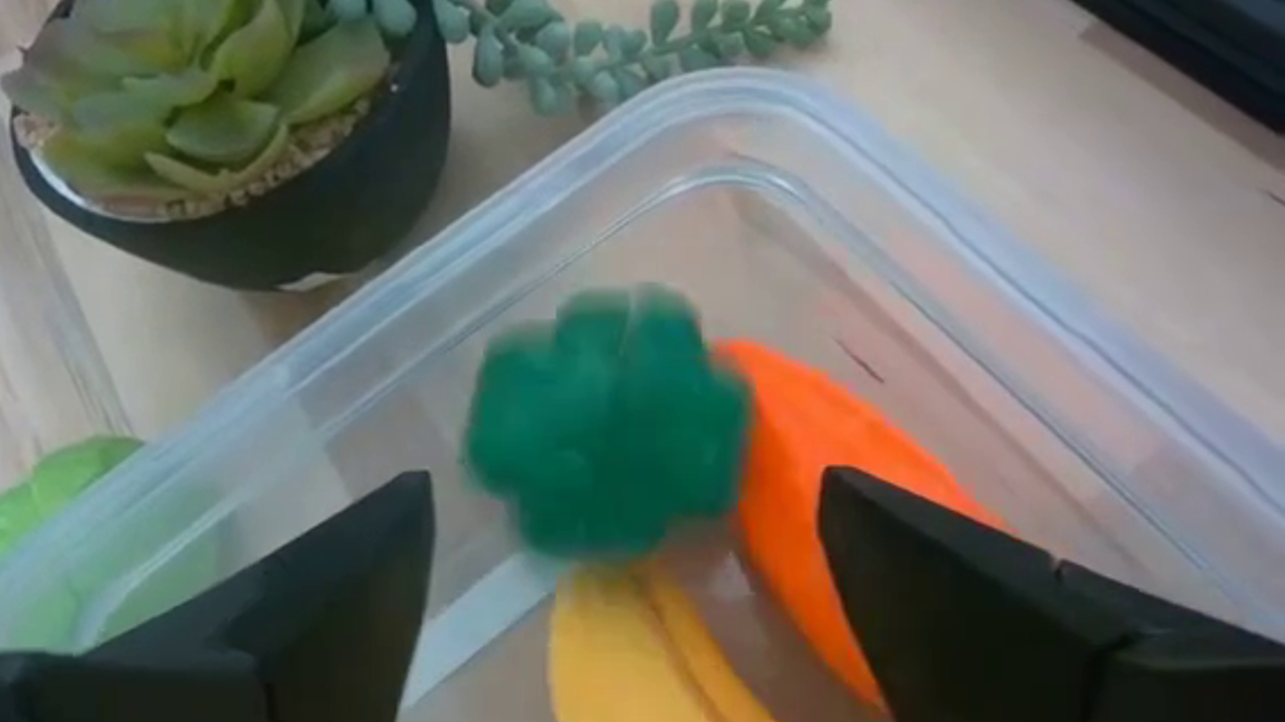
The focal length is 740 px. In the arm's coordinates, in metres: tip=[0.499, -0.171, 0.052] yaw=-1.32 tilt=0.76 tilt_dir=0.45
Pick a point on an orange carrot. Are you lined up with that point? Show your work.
Orange carrot: pixel (789, 461)
Where the gripper would land, going straight down: (638, 512)
Gap right in the picture ≈ 0.026 m
Gap up in the picture ≈ 0.010 m
Picture right, in the arm's axes = (cos(yaw), sin(yaw)) = (cos(-1.32), sin(-1.32)) = (0.248, -0.969)
Picture up, in the arm's axes = (-sin(yaw), cos(yaw)) = (0.969, 0.248)
Move = gap right × picture right + gap up × picture up = 0.026 × (0.248, -0.969) + 0.010 × (0.969, 0.248) = (0.016, -0.023) m
Goal = tip + move = (0.499, -0.171) + (0.016, -0.023) = (0.515, -0.194) m
Distance to move = √(0.016² + (-0.023)²) = 0.028 m
Lined up (within 0.02 m)? 0.028 ≥ 0.02, so no
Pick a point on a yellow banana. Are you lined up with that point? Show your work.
Yellow banana: pixel (659, 673)
Where the gripper would land, going straight down: (638, 512)
Gap right in the picture ≈ 0.001 m
Gap up in the picture ≈ -0.025 m
Picture right, in the arm's axes = (cos(yaw), sin(yaw)) = (cos(-1.32), sin(-1.32)) = (0.248, -0.969)
Picture up, in the arm's axes = (-sin(yaw), cos(yaw)) = (0.969, 0.248)
Move = gap right × picture right + gap up × picture up = 0.001 × (0.248, -0.969) + (-0.025) × (0.969, 0.248) = (-0.024, -0.007) m
Goal = tip + move = (0.499, -0.171) + (-0.024, -0.007) = (0.475, -0.178) m
Distance to move = √((-0.024)² + (-0.007)²) = 0.025 m
Lined up (within 0.02 m)? 0.025 ≥ 0.02, so no
